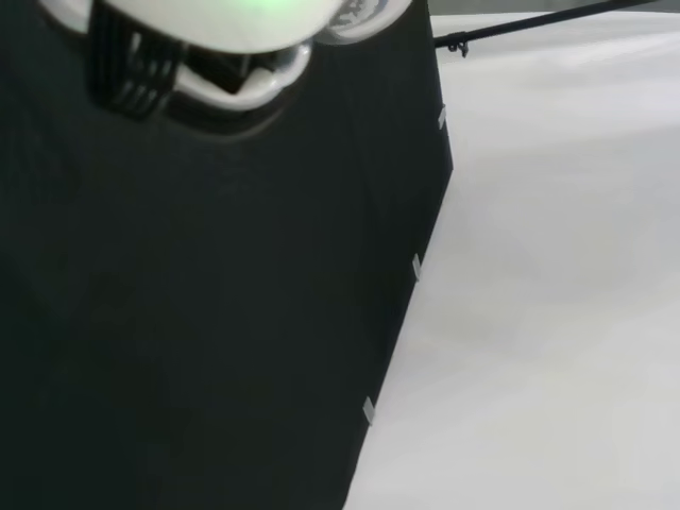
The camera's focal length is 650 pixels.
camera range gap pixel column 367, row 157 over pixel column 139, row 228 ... 35.2 cm
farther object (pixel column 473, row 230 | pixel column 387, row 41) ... pixel column 473, row 230
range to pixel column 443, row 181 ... 109.6 cm
